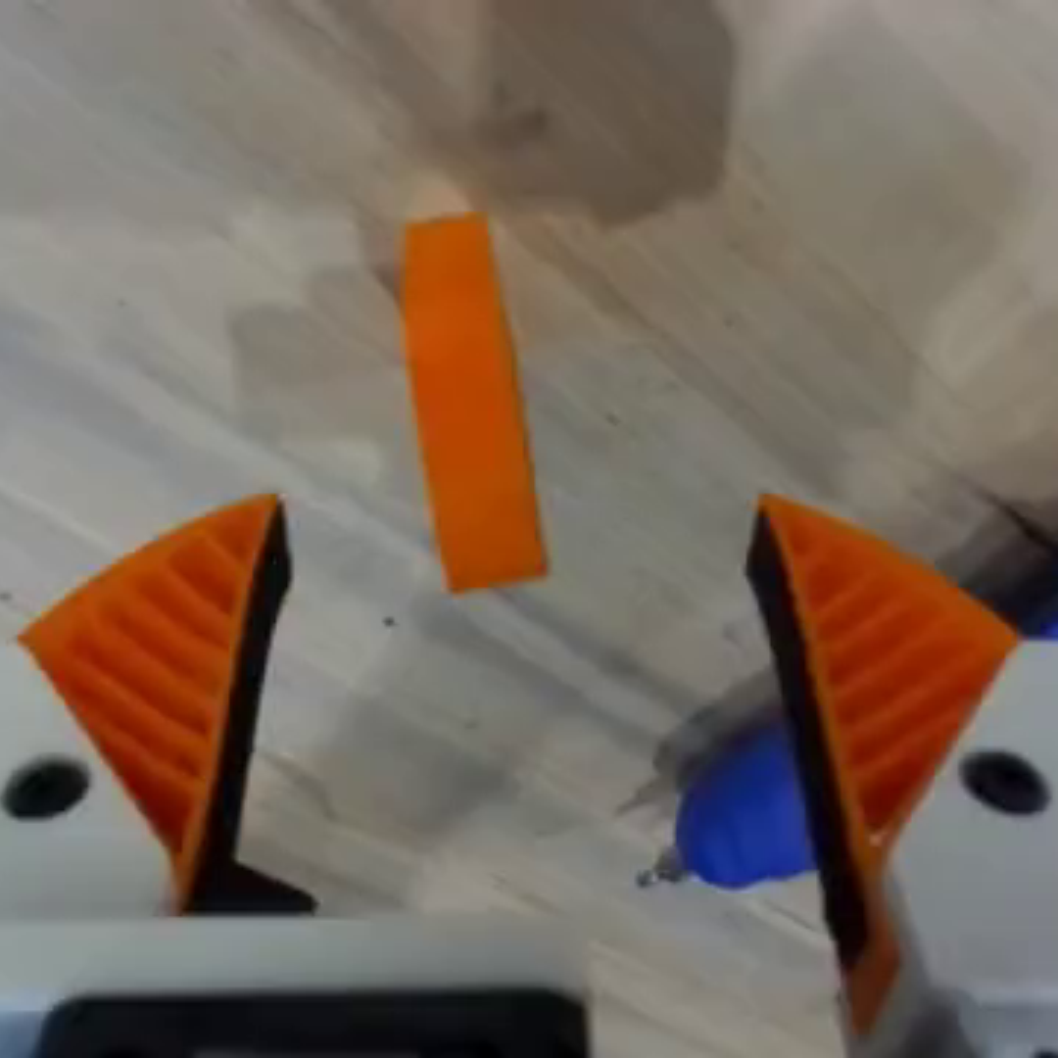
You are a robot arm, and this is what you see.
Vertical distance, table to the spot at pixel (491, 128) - 0.0 cm.
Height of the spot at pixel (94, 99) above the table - 0.0 cm.
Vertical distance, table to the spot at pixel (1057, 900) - 19.0 cm.
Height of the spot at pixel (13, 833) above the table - 17.7 cm.
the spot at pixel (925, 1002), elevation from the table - 19.8 cm.
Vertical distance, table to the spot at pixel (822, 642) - 14.5 cm.
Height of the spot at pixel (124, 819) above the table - 17.4 cm.
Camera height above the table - 25.1 cm.
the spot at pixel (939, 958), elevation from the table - 19.6 cm.
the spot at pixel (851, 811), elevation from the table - 17.4 cm.
